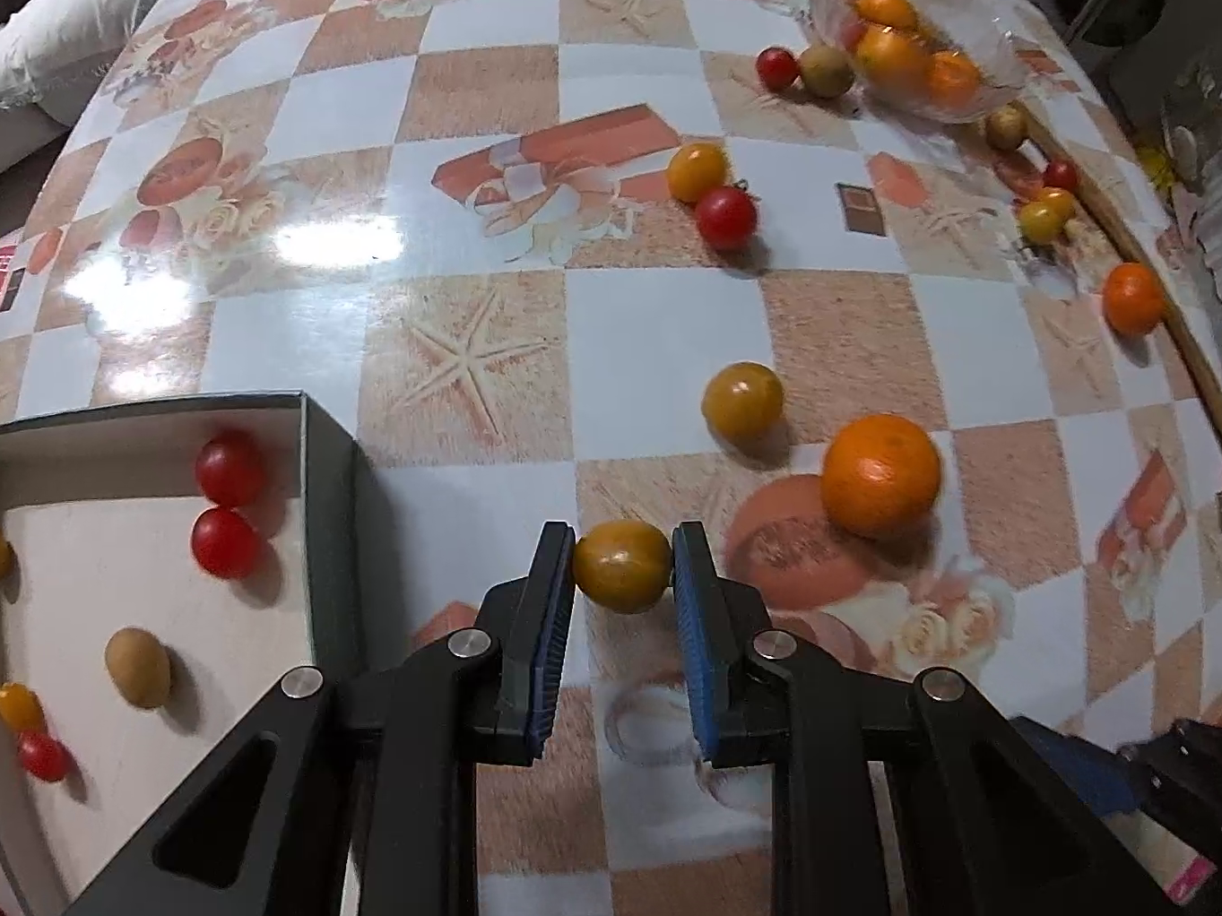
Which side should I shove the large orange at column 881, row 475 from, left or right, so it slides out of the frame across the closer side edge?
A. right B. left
B
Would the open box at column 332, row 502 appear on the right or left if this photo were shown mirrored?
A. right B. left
A
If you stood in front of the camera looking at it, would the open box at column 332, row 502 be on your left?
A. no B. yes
A
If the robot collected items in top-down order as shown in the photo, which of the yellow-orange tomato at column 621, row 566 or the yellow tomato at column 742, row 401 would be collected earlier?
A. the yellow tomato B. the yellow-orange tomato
A
